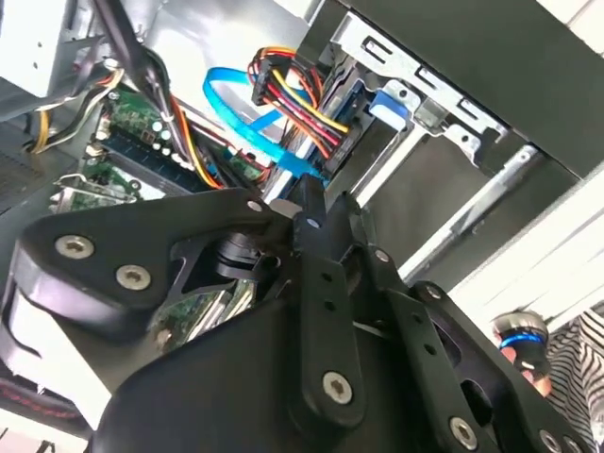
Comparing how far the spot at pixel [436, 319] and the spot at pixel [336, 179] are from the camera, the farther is the spot at pixel [336, 179].
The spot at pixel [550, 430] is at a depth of 83 mm.
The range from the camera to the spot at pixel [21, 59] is 161 mm.
